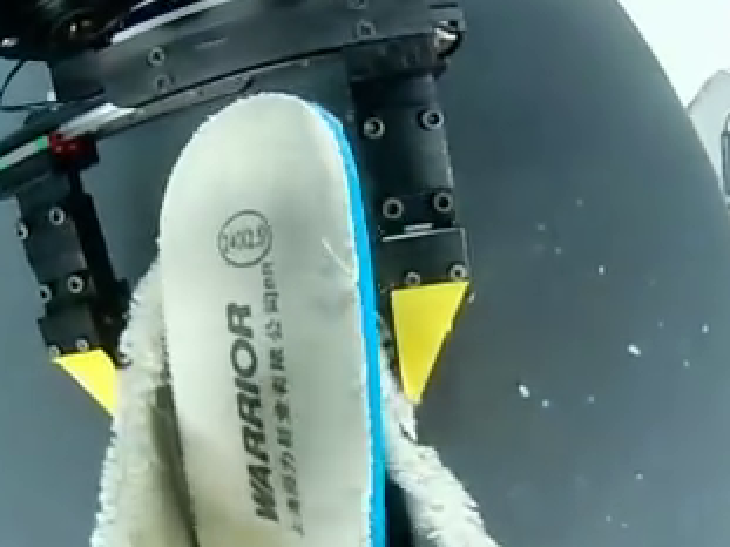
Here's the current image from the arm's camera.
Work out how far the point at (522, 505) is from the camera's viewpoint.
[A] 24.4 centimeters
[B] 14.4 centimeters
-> B
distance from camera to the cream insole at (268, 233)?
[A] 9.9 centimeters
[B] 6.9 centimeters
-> A
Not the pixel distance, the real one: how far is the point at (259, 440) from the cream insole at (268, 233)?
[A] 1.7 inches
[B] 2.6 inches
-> A
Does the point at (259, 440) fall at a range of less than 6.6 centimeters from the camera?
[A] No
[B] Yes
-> A
